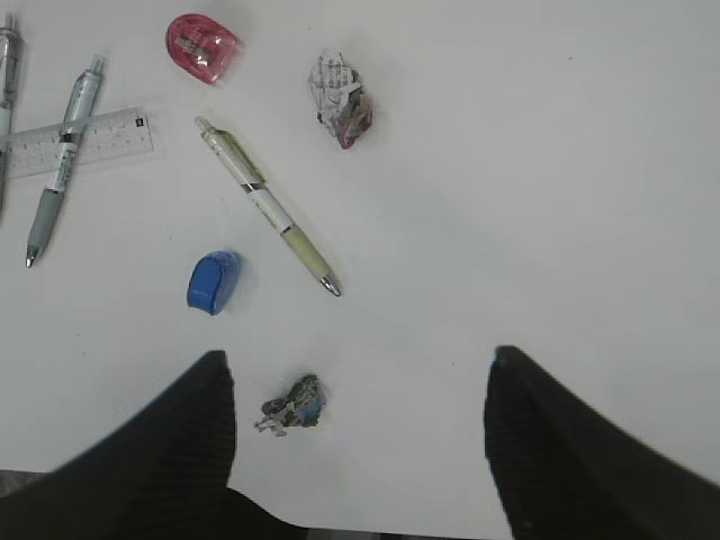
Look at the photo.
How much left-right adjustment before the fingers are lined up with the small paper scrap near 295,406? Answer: About 3.5 cm to the left, I think.
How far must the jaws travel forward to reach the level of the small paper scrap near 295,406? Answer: 17.2 cm along the approach axis.
